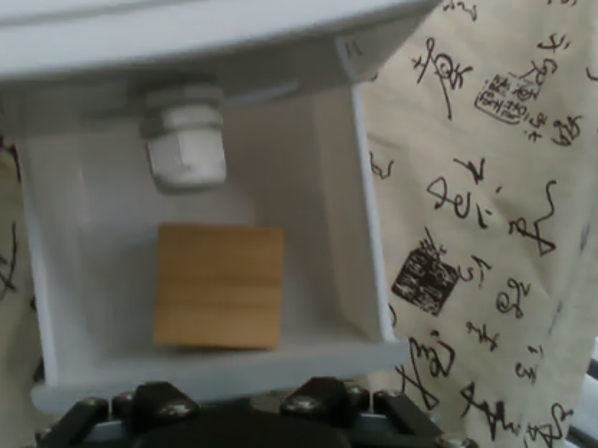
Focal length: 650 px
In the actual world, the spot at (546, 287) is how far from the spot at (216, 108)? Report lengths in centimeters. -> 21.9 cm
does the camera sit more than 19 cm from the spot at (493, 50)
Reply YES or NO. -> YES
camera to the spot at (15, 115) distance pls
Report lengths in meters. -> 0.226 m
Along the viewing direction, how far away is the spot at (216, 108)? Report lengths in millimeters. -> 219 mm
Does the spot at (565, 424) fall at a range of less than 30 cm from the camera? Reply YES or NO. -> NO
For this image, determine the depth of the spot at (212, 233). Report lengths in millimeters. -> 311 mm
